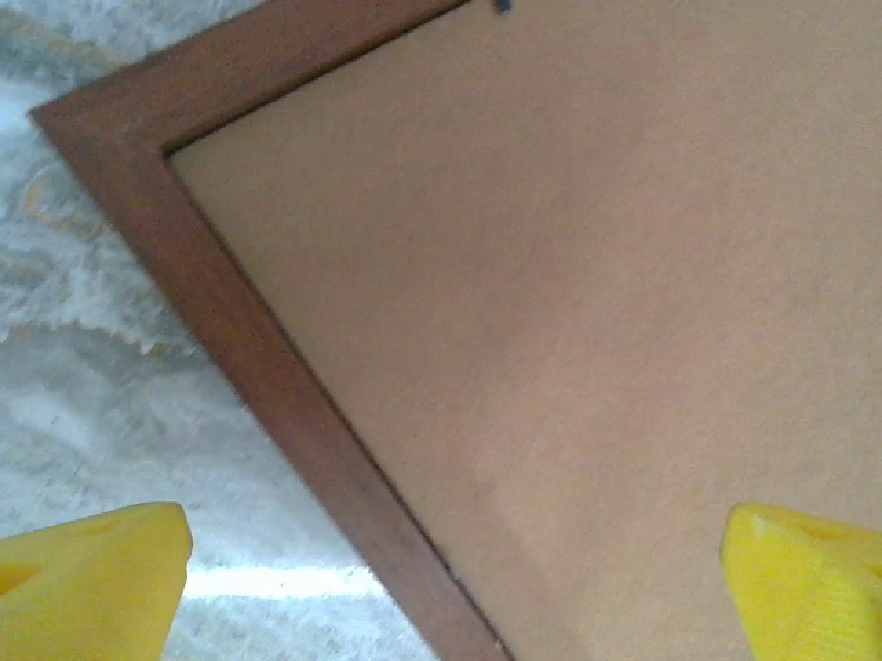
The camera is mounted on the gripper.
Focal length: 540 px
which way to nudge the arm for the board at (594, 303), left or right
I'd say right.
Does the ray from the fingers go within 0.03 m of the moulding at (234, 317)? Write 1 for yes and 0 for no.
0
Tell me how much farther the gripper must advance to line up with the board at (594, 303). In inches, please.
About 3.4 in, forward only.
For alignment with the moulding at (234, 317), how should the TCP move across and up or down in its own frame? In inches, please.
It's 2.0 in to the left and 0.8 in up in the gripper's frame.
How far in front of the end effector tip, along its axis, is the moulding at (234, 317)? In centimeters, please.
About 4.5 cm along the axis.
